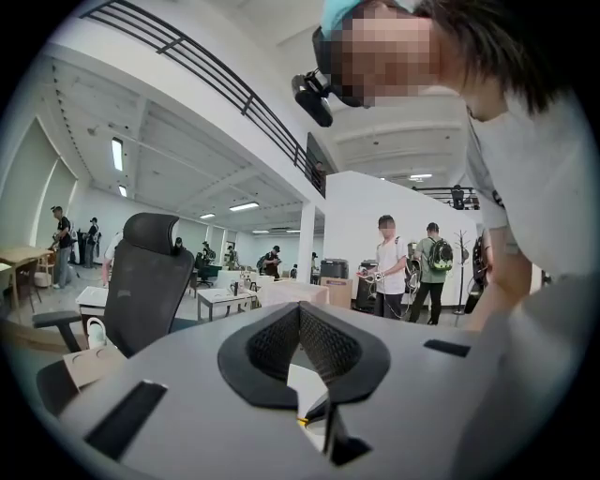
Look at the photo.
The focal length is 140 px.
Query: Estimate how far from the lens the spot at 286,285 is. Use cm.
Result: about 170.1 centimeters
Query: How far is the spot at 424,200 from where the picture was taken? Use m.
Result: about 2.667 meters
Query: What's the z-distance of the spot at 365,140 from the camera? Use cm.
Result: about 439.8 centimeters
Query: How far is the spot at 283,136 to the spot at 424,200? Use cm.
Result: about 351.4 centimeters
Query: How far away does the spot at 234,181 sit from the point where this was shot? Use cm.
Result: about 253.4 centimeters
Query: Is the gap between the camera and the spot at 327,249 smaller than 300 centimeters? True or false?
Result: false
